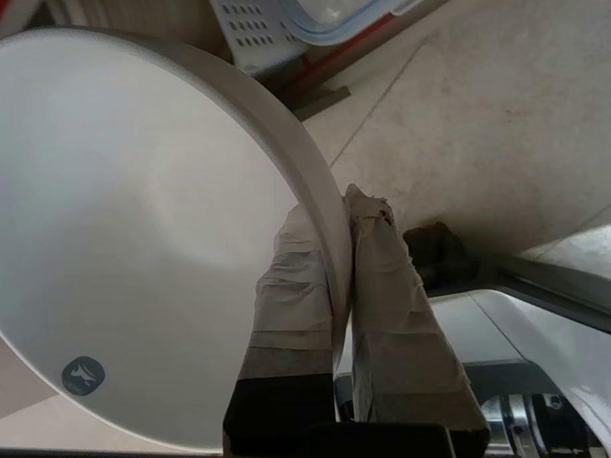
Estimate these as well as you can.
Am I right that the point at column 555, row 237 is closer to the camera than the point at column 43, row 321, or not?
no
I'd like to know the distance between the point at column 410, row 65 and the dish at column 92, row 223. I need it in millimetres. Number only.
565
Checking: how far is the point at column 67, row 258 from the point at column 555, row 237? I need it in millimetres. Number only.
656
